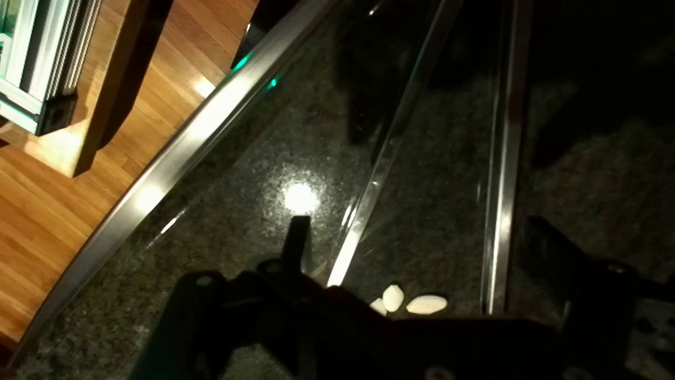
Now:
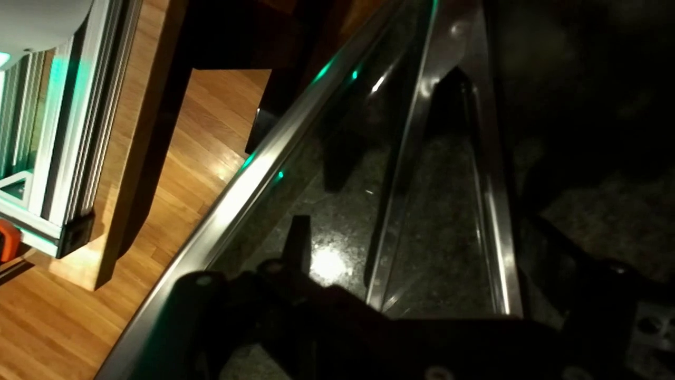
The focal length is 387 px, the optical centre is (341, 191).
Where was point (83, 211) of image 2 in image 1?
[65, 90]
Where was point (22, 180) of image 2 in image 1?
[1, 44]
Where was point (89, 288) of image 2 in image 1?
[68, 174]
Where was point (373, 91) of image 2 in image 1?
out of view
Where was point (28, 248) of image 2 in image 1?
[4, 122]
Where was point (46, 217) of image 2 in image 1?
[26, 89]
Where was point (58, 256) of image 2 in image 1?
[37, 133]
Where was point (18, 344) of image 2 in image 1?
out of view
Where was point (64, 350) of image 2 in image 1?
[25, 250]
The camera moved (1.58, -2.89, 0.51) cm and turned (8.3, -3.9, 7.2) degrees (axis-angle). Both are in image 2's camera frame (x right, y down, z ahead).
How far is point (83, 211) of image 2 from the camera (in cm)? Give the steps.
In image 1: (65, 90)
Lens distortion: small
With the camera's turn undone = (65, 90) rotated by (-8.3, 3.9, -7.2) degrees = (102, 182)
Shift in y = 182 - 211 = -29 px
Pixels from centre = 182 - 191 = -9 px
Depth = (focal length * move down - pixels from centre * move ahead) / shift = (387 * (-2.89) - (-9) * 0.51) / (-29) = (-1118.43 - (-4.59)) / (-29) = -1113.84 / (-29) = 38.4 cm
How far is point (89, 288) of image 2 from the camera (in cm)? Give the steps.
In image 1: (68, 174)
Lens distortion: small
With the camera's turn undone = (68, 174) rotated by (-8.3, 3.9, -7.2) degrees = (107, 261)
Shift in y = 261 - 288 = -27 px
Pixels from centre = 261 - 191 = 70 px
Depth = (focal length * move down - pixels from centre * move ahead) / shift = (387 * (-2.89) - 70 * 0.51) / (-27) = (-1118.43 - 35.7) / (-27) = -1154.13 / (-27) = 42.7 cm
